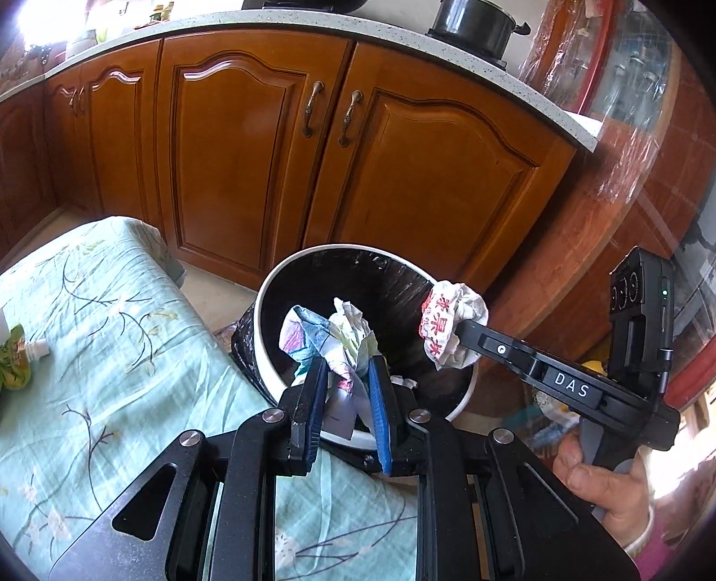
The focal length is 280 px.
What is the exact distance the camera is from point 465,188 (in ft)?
1.542

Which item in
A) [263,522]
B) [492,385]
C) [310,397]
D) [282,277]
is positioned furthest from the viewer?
[492,385]

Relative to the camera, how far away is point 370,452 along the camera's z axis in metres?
0.171

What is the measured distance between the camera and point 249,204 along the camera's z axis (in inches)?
22.60

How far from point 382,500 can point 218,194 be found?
657 mm

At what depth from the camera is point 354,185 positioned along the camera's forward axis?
51.5cm

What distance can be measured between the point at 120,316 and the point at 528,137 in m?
0.622

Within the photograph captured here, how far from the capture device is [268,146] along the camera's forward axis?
47.5 centimetres

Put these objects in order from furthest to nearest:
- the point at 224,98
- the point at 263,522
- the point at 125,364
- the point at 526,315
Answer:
1. the point at 526,315
2. the point at 224,98
3. the point at 125,364
4. the point at 263,522

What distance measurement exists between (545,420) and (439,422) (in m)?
0.785

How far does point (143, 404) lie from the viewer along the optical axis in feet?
0.456

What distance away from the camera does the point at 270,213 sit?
582 mm

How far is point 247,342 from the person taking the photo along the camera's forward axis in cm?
20.1

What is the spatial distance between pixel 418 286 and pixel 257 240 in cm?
47.7

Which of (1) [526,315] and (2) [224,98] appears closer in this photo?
(2) [224,98]

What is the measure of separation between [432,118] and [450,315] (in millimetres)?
382

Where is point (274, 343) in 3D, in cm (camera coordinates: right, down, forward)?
(-6.2, 3.9, 19.6)

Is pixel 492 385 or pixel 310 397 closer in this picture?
pixel 310 397

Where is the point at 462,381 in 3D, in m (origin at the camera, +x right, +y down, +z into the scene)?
(0.093, 0.079, 0.224)

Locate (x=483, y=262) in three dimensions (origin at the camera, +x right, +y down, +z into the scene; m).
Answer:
(0.276, -0.061, 0.563)

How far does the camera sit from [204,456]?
2.27 inches

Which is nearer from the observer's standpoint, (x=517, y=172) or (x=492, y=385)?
(x=517, y=172)

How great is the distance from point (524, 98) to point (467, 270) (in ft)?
1.272
